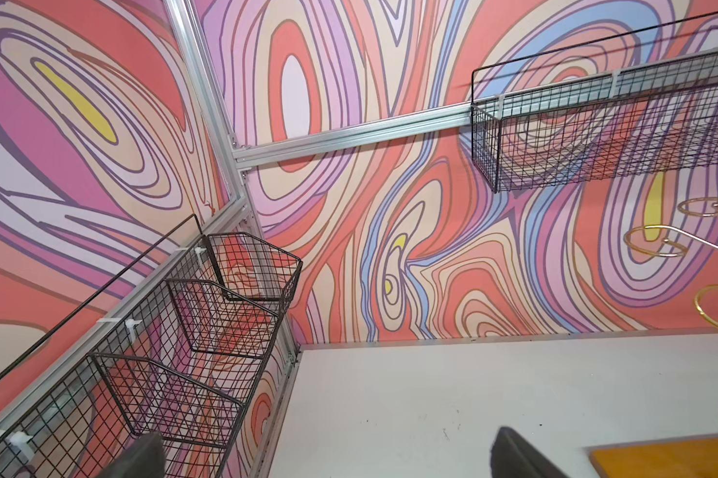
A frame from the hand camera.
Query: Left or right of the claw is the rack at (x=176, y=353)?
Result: left
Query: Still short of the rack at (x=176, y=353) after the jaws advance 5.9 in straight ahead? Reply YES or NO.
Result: YES
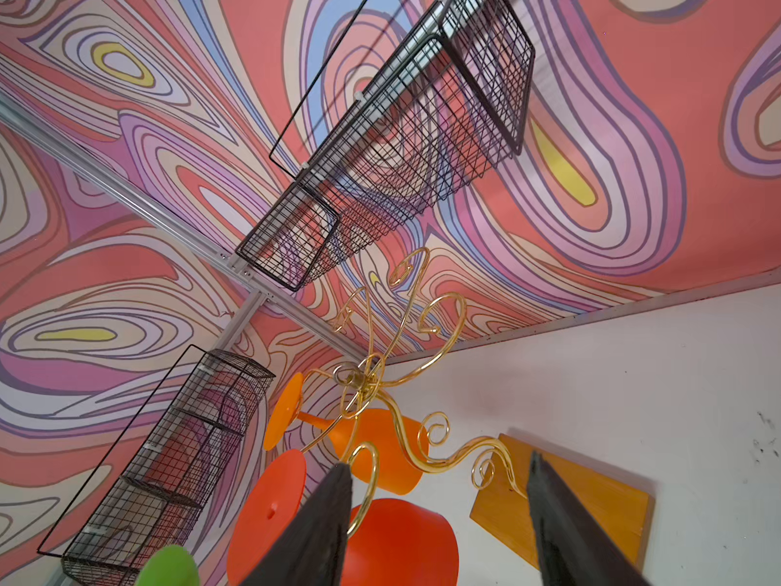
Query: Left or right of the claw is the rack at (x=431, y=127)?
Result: left
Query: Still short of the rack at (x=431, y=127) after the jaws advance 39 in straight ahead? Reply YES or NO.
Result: NO
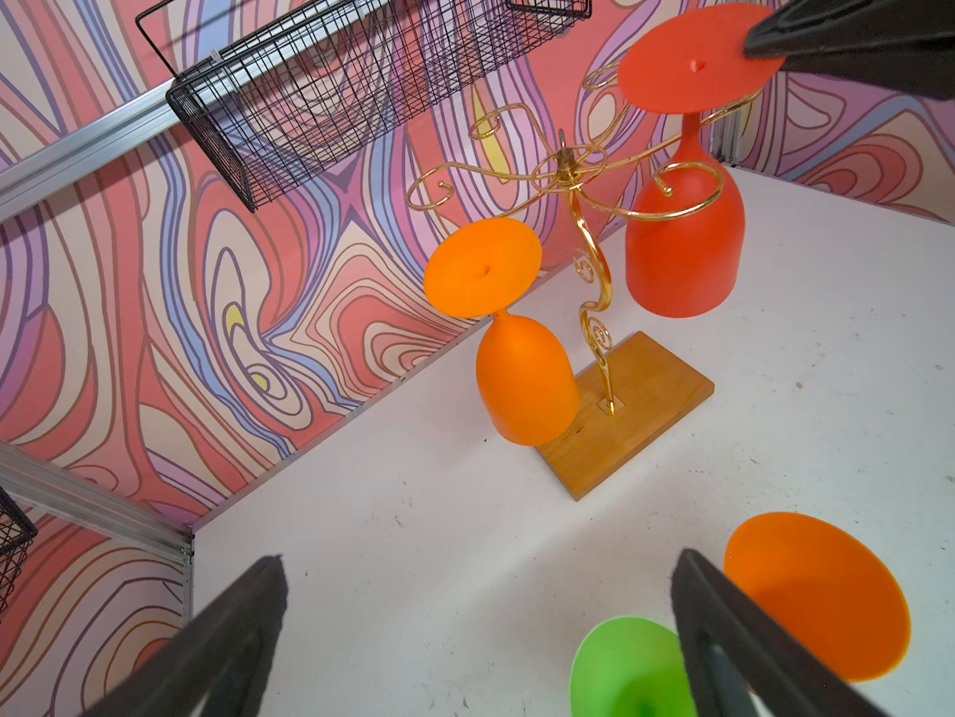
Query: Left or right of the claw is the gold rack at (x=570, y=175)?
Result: right
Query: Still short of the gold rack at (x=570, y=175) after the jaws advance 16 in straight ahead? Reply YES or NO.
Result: NO
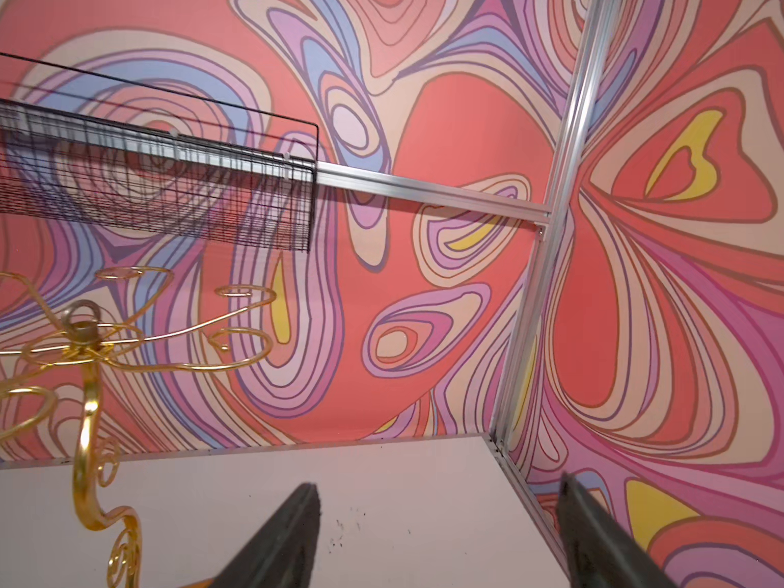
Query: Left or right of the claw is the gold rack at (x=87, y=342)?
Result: left
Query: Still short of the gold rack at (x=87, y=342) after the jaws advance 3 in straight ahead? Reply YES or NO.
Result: YES
